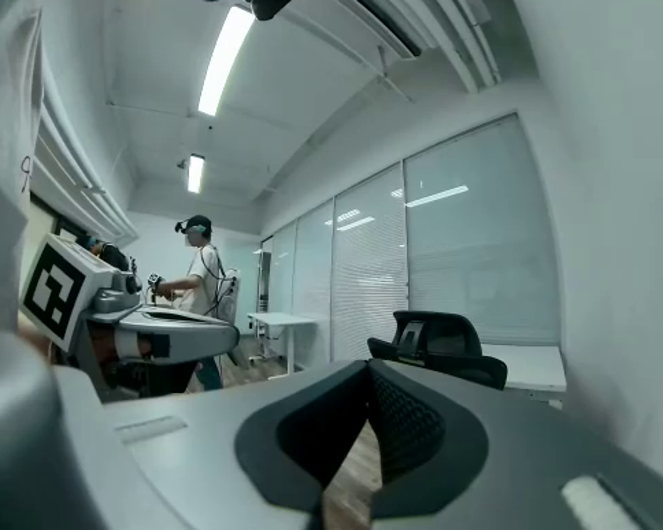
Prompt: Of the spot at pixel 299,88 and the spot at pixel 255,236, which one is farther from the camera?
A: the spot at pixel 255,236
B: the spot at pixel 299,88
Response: A

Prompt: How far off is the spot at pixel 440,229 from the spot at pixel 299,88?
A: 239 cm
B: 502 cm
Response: A

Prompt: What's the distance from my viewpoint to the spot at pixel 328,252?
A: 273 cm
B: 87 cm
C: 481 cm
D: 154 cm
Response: A

